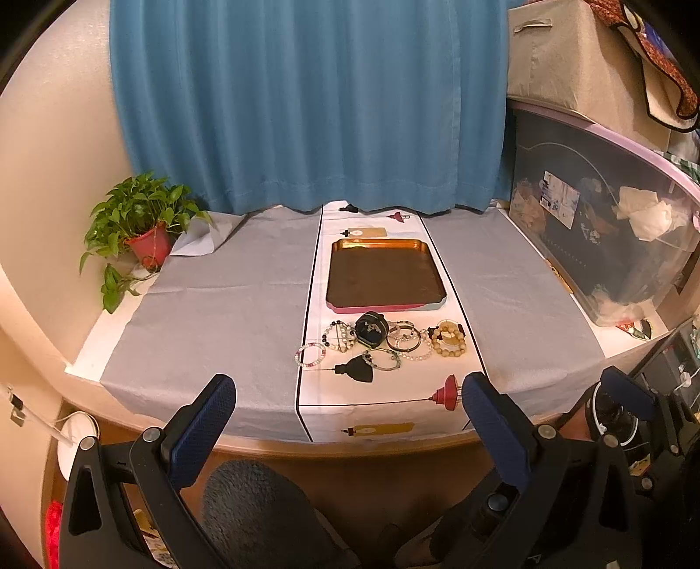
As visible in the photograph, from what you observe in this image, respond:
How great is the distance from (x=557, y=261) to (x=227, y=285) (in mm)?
918

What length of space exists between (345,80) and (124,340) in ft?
3.048

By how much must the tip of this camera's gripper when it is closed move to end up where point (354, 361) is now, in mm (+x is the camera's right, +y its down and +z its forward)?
(12, 78, 335)

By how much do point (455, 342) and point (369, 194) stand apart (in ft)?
1.765

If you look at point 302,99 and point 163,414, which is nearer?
point 163,414

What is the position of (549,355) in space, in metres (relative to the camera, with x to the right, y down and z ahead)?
(0.412, 0.119, 0.427)

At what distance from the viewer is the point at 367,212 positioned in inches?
34.86

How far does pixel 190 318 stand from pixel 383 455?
2.365ft

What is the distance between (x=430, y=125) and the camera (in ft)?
2.051

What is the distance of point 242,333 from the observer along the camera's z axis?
0.523 metres

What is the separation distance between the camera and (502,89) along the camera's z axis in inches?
20.30

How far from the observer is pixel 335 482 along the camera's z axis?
28.51 inches

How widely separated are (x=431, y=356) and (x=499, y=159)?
67.6cm

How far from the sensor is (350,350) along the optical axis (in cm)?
48.2

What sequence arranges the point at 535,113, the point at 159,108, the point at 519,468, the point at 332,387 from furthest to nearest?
the point at 159,108 → the point at 535,113 → the point at 332,387 → the point at 519,468

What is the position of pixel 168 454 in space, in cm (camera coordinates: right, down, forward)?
(-5.7, 5.1, 6.1)

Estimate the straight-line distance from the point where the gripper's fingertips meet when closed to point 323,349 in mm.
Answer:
364

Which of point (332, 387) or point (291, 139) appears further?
point (291, 139)

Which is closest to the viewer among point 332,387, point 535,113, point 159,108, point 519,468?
point 519,468

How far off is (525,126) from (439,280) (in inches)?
24.32

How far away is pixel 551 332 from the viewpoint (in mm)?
466

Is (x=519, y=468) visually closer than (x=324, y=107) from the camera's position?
Yes

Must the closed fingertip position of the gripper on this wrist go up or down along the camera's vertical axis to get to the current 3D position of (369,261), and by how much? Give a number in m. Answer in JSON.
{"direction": "up", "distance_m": 0.125}

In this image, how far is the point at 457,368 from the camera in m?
0.437

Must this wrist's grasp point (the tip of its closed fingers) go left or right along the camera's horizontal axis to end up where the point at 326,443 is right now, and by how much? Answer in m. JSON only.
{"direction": "left", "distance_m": 0.044}

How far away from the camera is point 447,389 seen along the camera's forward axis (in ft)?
1.340

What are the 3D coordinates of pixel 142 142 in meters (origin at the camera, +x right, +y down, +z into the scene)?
(-0.722, -0.544, 0.620)
